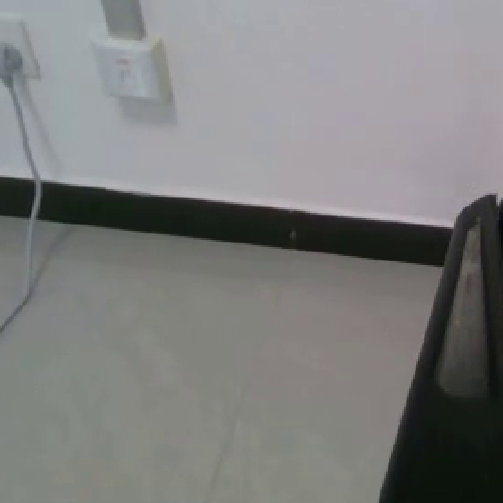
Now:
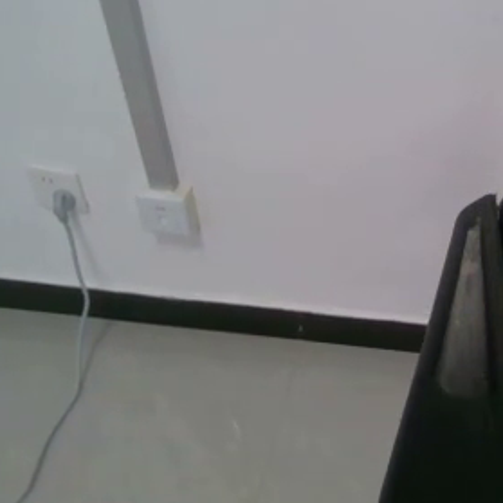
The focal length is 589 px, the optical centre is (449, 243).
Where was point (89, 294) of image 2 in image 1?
[42, 189]
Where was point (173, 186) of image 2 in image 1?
[139, 35]
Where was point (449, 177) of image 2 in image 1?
[472, 20]
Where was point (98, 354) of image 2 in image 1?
[51, 264]
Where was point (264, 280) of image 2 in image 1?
[249, 168]
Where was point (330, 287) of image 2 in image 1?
[328, 178]
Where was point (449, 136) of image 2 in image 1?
out of view
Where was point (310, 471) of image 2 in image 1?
[303, 387]
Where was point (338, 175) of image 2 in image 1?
[338, 19]
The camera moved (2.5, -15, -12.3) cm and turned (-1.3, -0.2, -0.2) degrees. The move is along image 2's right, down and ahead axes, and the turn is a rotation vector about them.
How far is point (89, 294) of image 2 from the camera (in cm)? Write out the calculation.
Same point in image 1: (42, 189)
Lens distortion: small
Without the rotation = (42, 189) rotated by (1.3, 0.2, 0.2) degrees = (44, 174)
Shift in y = 174 - 294 = -120 px
Pixels from centre = 174 - 243 = -69 px
Depth = (focal length * move down - pixels from centre * move ahead) / shift = (589 * (-15) - (-69) * (-12.3)) / (-120) = (-8835 - 848.7) / (-120) = -9683.7 / (-120) = 80.7 cm
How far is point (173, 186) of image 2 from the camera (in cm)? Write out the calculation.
Same point in image 1: (139, 35)
Lens distortion: small
Without the rotation = (139, 35) rotated by (1.3, 0.2, 0.2) degrees = (140, 19)
Shift in y = 19 - 186 = -167 px
Pixels from centre = 19 - 243 = -224 px
Depth = (focal length * move down - pixels from centre * move ahead) / shift = (589 * (-15) - (-224) * (-12.3)) / (-167) = (-8835 - 2755.2) / (-167) = -11590.2 / (-167) = 69.4 cm
